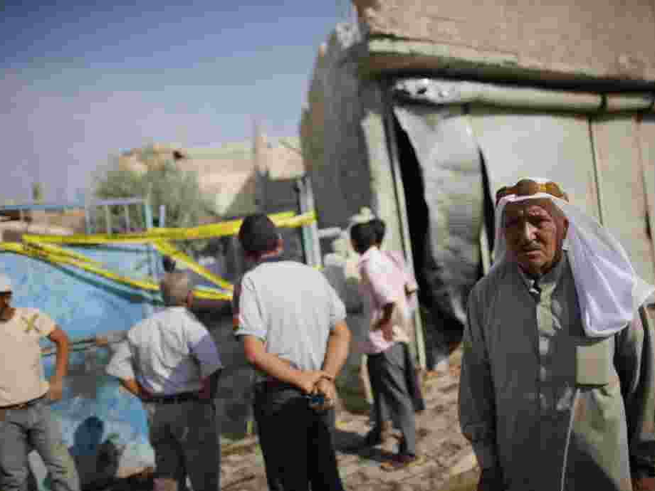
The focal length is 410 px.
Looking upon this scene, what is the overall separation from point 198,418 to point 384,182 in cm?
315

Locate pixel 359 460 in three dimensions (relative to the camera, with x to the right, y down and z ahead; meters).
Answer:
(0.27, 1.75, 3.32)

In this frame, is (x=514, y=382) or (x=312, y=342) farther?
(x=312, y=342)

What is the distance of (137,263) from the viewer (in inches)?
147

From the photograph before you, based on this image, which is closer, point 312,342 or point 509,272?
point 509,272

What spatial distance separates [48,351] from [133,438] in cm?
107

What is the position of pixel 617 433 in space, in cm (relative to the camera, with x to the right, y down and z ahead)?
(95, 62, 132)

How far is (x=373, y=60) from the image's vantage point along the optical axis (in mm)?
4234

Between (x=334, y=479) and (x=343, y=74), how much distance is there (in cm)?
479

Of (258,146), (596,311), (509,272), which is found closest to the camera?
(596,311)

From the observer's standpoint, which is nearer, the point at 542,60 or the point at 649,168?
the point at 542,60

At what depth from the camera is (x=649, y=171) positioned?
239 inches

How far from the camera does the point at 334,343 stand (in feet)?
7.22

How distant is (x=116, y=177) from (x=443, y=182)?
16.6 m

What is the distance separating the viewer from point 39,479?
322cm

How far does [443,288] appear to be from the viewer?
15.4 feet

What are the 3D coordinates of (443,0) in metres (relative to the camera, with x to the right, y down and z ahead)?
(1.28, -2.70, 4.46)

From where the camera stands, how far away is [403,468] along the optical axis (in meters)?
3.10

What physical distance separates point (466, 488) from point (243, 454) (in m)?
1.94

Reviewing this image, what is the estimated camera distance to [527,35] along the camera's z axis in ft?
15.8

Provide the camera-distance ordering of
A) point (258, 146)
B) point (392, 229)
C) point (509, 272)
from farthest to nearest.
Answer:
point (258, 146), point (392, 229), point (509, 272)

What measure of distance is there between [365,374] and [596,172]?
431cm

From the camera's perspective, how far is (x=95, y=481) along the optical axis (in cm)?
347
